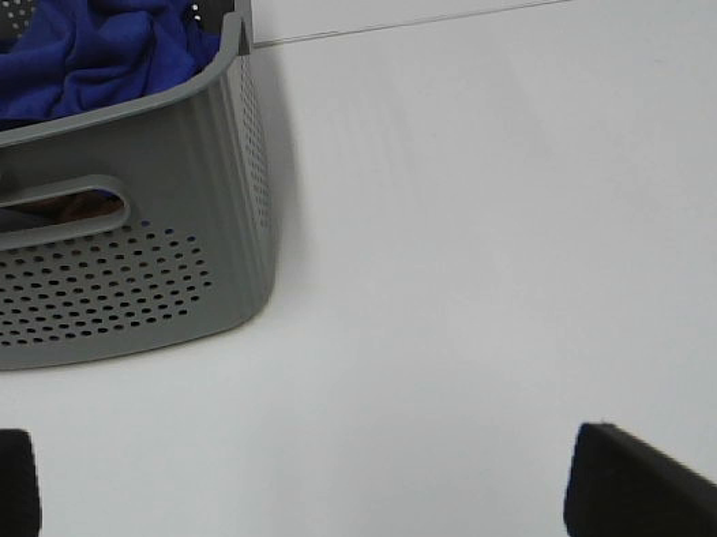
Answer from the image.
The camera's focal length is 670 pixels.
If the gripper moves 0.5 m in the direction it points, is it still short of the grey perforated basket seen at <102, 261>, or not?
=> no
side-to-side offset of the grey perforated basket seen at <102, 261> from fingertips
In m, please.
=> 0.107 m left
